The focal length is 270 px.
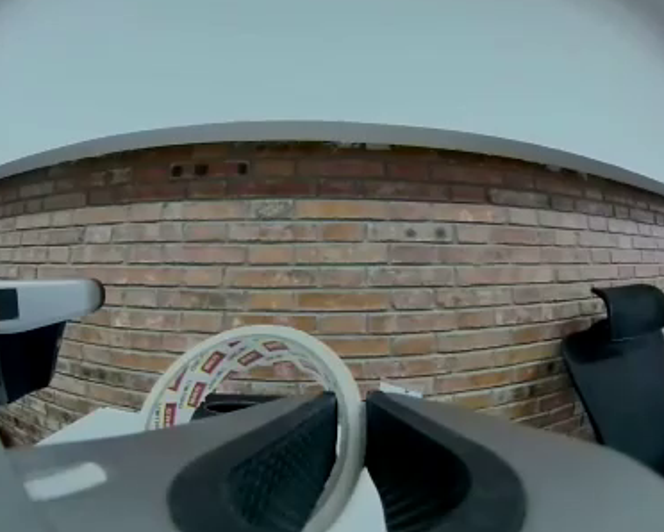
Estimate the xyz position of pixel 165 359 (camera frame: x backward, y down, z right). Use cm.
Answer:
(-66.9, 25.8, -46.1)

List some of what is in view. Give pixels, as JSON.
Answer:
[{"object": "tape roll", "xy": [249, 357]}]

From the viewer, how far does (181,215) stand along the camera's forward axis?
0.691 metres

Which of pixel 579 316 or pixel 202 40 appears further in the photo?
pixel 579 316

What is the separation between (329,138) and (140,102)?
51.5 cm

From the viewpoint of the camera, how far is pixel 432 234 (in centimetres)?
70.1

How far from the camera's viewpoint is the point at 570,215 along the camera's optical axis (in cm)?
71.7

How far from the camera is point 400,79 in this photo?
57.8 cm

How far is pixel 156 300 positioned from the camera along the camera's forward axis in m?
0.678

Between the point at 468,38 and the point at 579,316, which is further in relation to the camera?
the point at 579,316

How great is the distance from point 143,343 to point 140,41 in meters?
0.888

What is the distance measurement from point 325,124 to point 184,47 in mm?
481

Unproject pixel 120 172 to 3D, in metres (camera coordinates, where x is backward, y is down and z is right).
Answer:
(-0.694, -0.280, -0.652)

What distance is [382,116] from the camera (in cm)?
57.1

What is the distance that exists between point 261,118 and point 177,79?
0.282 m

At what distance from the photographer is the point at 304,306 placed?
68.5cm

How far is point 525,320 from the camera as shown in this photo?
0.695 m

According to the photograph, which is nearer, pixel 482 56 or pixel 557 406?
pixel 482 56
